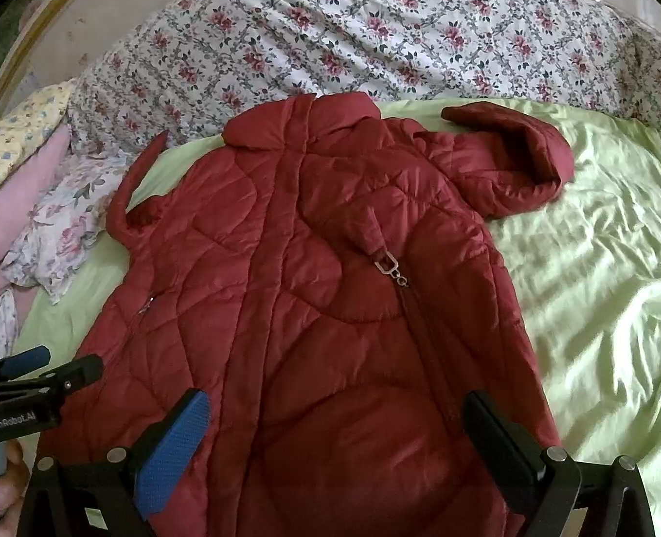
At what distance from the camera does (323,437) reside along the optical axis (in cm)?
17.1

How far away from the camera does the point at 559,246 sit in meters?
0.254

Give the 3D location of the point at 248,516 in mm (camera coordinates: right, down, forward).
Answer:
(-59, 169, 148)

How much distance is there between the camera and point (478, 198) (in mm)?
285

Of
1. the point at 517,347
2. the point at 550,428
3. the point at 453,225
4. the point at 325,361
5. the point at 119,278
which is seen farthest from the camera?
the point at 119,278

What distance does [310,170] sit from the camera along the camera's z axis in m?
0.385

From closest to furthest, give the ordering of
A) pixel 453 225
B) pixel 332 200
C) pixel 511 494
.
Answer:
pixel 511 494, pixel 453 225, pixel 332 200

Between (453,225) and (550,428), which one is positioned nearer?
(550,428)

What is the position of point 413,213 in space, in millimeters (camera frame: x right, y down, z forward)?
(83, -57, 293)

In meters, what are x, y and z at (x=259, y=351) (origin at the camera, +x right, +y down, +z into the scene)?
(-0.062, 0.071, 0.248)

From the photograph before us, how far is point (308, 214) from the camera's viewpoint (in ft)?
1.156

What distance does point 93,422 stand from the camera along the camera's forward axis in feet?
0.707

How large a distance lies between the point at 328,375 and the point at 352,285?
0.285ft

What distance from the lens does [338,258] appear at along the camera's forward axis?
29.9cm

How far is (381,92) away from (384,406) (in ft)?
1.821

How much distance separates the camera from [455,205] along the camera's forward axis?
28.6cm

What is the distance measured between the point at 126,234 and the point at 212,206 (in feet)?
0.495

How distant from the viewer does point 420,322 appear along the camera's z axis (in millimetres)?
217

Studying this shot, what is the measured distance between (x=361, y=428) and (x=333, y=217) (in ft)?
0.741

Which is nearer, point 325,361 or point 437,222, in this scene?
point 325,361

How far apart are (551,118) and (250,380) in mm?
631

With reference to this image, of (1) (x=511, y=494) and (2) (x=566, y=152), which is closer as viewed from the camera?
(1) (x=511, y=494)

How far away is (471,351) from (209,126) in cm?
66.4
